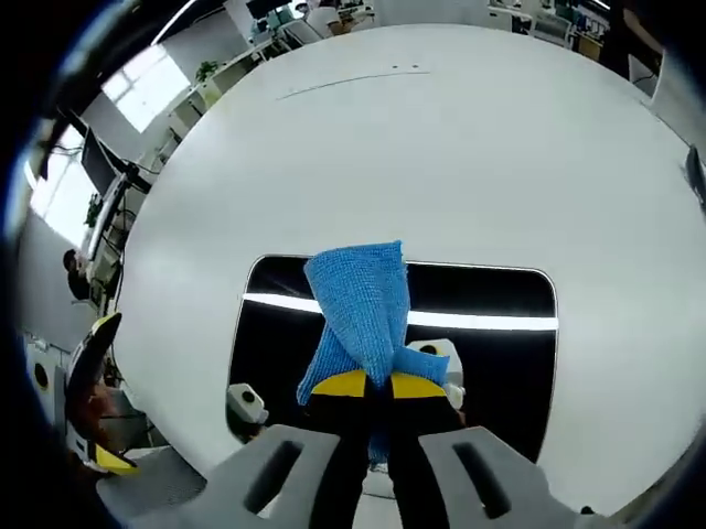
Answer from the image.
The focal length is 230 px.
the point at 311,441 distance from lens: 6 cm.
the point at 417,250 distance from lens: 15 cm.
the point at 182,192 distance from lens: 28 cm.
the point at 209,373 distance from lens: 16 cm.
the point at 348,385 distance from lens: 9 cm.
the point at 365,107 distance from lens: 23 cm.
